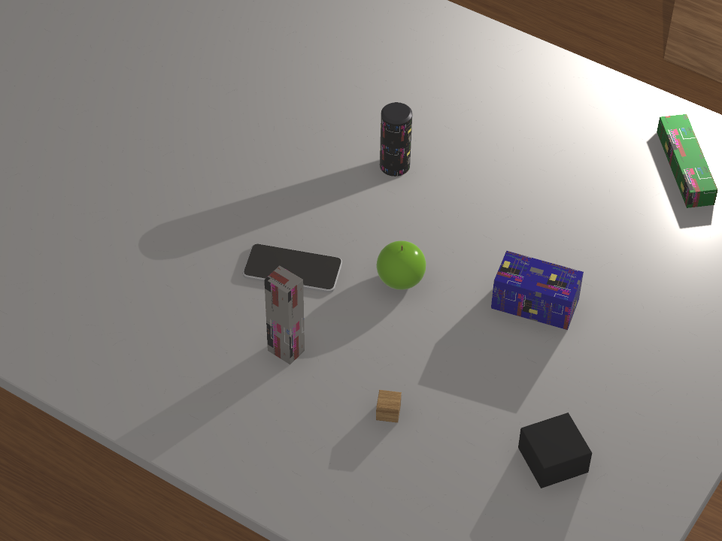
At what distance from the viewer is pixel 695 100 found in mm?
4377

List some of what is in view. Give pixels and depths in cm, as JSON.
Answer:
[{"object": "phone", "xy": [297, 262], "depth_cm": 281.8}, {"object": "cube", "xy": [388, 406], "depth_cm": 259.5}]

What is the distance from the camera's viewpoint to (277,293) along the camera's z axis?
2575mm

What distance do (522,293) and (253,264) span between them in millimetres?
449

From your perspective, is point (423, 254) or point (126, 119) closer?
point (423, 254)

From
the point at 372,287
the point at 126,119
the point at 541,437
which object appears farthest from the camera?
the point at 126,119

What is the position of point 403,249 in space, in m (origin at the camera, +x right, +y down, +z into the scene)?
(0.069, -0.035, 2.752)

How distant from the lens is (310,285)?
2.79m

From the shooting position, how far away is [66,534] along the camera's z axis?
137.83 inches

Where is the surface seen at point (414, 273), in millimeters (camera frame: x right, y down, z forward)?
(87, 4, 2747)

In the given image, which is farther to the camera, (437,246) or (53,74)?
(53,74)

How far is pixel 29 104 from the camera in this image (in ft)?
10.08

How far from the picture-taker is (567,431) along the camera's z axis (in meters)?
2.54

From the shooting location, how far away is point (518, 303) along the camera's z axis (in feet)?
8.97

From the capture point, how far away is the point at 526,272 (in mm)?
2727

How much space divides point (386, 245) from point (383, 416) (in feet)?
1.03

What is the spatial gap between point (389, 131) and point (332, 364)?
1.439 feet

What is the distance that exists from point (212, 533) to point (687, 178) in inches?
49.57
